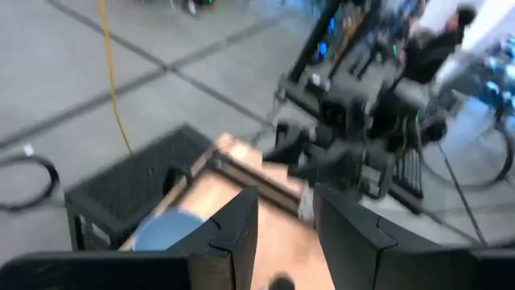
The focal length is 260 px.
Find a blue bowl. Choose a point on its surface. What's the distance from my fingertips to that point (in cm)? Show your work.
Where the fingertips would meet: pixel (283, 193), depth ≈ 11.0 cm
Blue bowl: pixel (162, 230), depth ≈ 51.6 cm
Forward = object depth - fingertip depth = 51.6 - 11.0 = 40.6 cm
Right of the fingertips ≈ -20.4 cm
Down from the fingertips ≈ 14.6 cm
Total distance = √(forward² + right² + down²) = √(40.6² + (-20.4)² + 14.6²) = 47.7 cm
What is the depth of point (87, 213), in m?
0.81
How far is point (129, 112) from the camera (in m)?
1.98
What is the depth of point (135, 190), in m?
0.90
